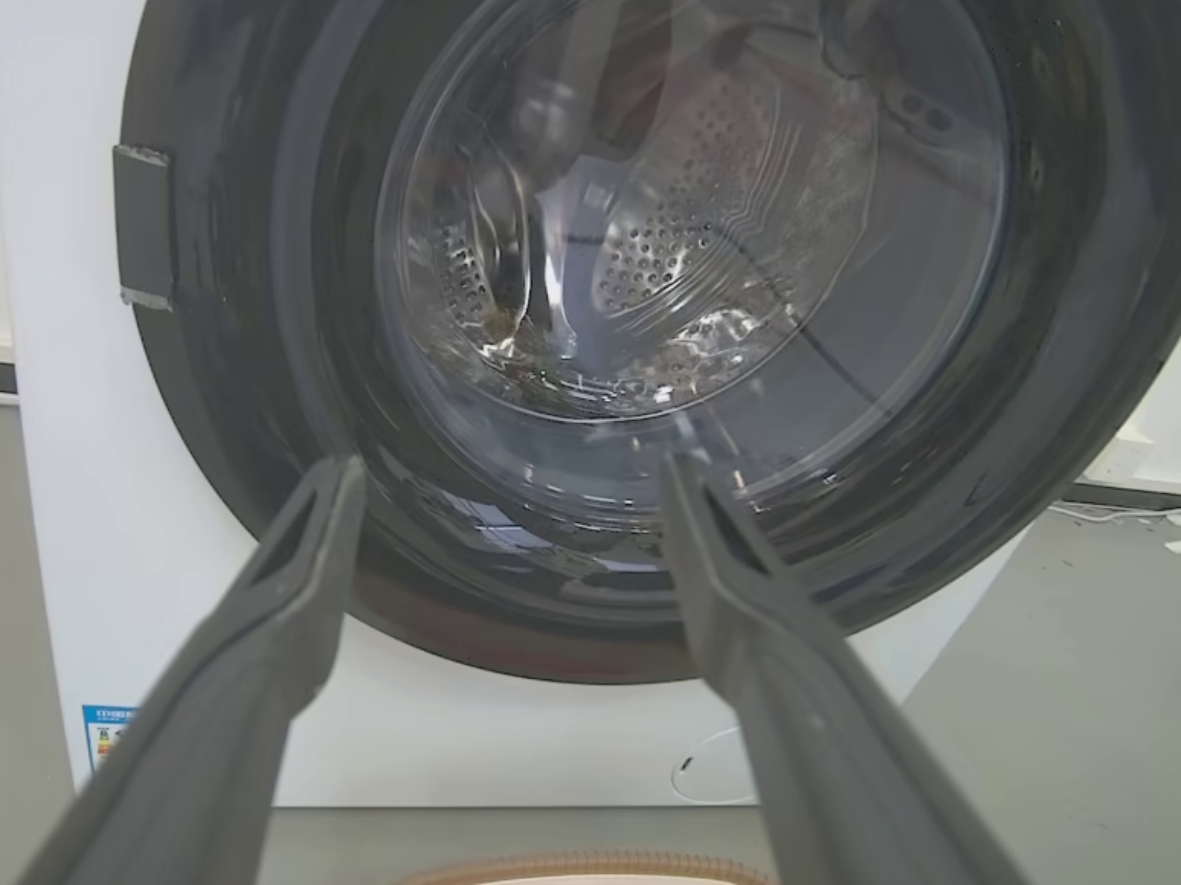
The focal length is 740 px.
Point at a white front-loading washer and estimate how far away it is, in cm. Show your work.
Position in the image: (702, 148)
Endpoints: (14, 323), (1180, 323)
Size in pixels = 1180 − 14 = 1166 px
Real size ≈ 53.6 cm
Distance from the camera = focal length × real size / size in pixels = 740 × 53.6 / 1166 = 34.0 cm
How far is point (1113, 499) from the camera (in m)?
1.035
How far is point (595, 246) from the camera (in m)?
0.367
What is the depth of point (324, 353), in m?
0.327
